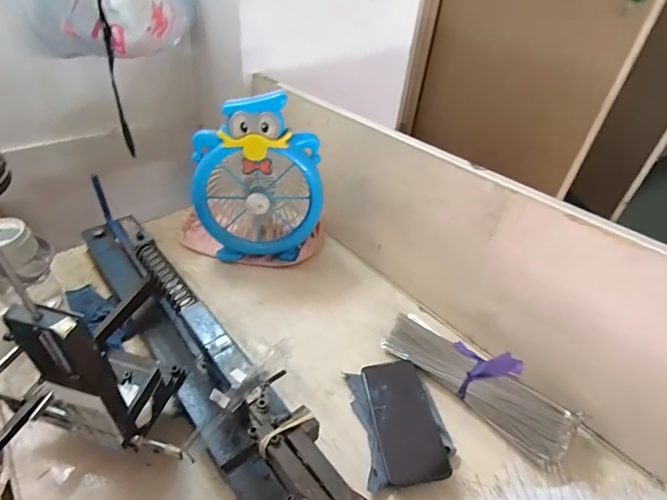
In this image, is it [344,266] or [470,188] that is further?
[344,266]

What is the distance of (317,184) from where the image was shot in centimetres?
71.2

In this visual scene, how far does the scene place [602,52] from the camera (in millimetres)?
1047

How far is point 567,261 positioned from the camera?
1.646 feet

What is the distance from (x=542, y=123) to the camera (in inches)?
48.82

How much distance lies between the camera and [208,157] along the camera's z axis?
0.665 meters

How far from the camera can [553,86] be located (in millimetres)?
1182

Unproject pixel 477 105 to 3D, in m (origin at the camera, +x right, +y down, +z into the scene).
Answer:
(0.500, -0.507, 1.439)

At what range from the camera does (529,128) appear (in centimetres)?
128.5

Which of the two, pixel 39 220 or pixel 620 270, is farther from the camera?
pixel 39 220

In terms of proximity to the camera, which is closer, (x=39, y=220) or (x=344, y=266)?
(x=344, y=266)

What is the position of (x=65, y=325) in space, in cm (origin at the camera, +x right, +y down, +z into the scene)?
(-21.4, 6.0, 30.7)

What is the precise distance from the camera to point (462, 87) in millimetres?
1478

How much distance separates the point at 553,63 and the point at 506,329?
0.927 m

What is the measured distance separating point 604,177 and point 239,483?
2.564 meters

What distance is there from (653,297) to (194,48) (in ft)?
3.506

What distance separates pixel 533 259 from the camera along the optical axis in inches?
21.19

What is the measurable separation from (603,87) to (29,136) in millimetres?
1384

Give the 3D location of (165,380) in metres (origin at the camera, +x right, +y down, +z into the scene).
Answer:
(-0.209, 0.162, 0.486)

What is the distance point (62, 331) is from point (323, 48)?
0.894 metres

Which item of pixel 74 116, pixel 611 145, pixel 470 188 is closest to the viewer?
pixel 470 188

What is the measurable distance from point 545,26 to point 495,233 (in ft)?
3.034

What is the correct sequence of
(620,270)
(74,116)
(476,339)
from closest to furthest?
(620,270) → (476,339) → (74,116)
